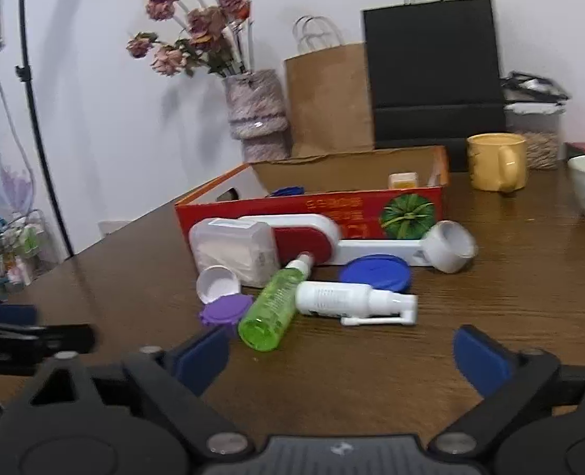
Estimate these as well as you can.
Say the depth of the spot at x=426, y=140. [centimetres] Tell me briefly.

The spot at x=426, y=140 sits 68 centimetres from the camera.

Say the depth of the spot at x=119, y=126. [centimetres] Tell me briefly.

The spot at x=119, y=126 sits 121 centimetres from the camera.

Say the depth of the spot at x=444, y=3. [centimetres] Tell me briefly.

The spot at x=444, y=3 sits 56 centimetres from the camera.

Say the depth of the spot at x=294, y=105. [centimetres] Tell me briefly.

The spot at x=294, y=105 sits 85 centimetres from the camera.

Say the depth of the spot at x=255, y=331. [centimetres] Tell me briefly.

The spot at x=255, y=331 sits 29 centimetres from the camera.

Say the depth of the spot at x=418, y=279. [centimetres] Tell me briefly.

The spot at x=418, y=279 sits 35 centimetres from the camera.

